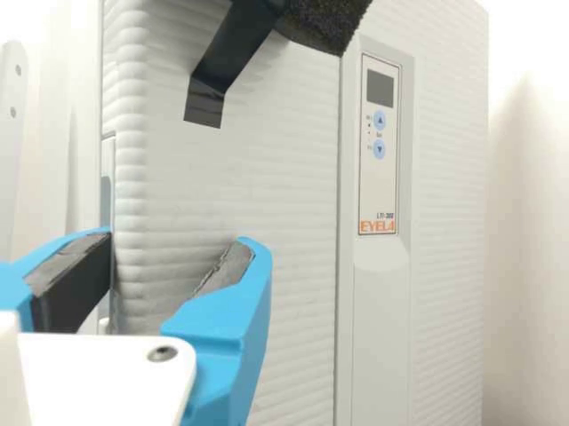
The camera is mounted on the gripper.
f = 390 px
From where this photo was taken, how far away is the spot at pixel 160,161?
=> 123 millimetres
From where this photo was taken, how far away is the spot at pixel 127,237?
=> 118 millimetres
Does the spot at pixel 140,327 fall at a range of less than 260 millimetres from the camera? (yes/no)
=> Yes
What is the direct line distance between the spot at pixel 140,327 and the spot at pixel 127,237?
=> 28 millimetres
